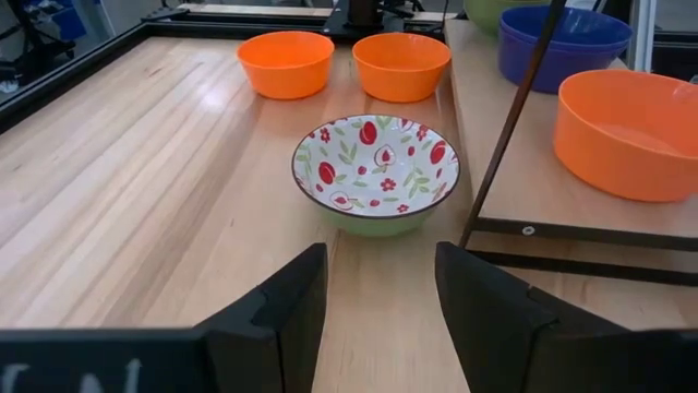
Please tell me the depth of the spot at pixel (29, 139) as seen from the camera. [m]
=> Roughly 0.371m from the viewpoint.
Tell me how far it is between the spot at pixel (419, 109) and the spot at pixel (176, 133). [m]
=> About 0.273m.
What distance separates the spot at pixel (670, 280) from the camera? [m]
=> It's about 0.246m away.
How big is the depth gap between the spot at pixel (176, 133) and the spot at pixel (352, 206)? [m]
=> Roughly 0.094m farther from the camera.
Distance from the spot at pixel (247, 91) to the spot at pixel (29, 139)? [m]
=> Roughly 0.234m.
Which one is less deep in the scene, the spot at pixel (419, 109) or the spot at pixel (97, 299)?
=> Looks like the spot at pixel (97, 299).
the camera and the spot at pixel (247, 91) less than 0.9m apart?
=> Yes
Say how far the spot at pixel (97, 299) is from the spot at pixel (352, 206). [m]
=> Close to 0.189m.
